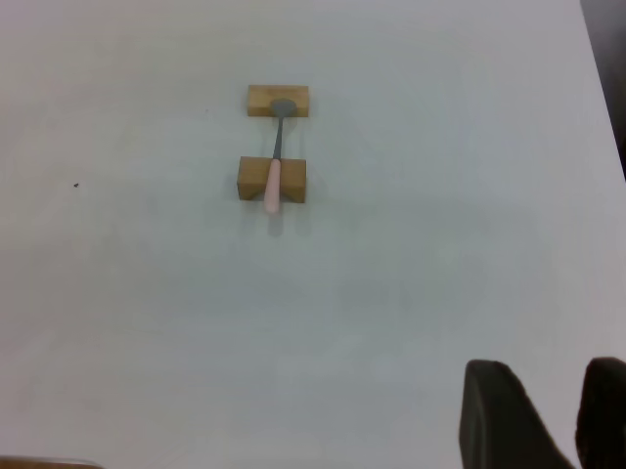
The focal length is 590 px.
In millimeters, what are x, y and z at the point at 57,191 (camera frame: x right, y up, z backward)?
(-234, 45, -559)

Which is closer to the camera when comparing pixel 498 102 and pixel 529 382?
pixel 529 382

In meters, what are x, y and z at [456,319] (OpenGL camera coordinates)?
(0.125, -0.067, -0.503)

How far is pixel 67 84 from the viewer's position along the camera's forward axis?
629 millimetres

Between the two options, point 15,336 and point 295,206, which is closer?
point 15,336

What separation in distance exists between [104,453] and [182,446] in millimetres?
57

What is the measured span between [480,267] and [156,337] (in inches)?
11.23

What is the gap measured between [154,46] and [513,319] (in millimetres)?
471

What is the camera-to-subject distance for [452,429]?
0.456 meters

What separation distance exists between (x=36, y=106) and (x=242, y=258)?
0.279 m

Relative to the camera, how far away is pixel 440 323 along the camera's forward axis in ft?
1.642

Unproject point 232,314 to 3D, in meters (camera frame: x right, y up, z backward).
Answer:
(-0.063, -0.063, -0.500)

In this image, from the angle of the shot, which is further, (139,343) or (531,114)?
(531,114)

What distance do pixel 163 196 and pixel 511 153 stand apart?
0.343 m

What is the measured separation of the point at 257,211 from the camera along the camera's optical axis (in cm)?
55.5

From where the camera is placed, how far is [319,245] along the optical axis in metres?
0.537

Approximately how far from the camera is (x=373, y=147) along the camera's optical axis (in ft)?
1.963

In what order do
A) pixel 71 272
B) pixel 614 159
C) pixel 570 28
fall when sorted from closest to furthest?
pixel 71 272 → pixel 614 159 → pixel 570 28

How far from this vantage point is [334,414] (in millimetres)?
460

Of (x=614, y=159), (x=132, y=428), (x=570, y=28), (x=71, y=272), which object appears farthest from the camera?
(x=570, y=28)

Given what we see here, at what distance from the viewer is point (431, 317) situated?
50.4cm

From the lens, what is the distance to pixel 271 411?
45.9 centimetres

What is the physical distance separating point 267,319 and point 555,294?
24.9 centimetres
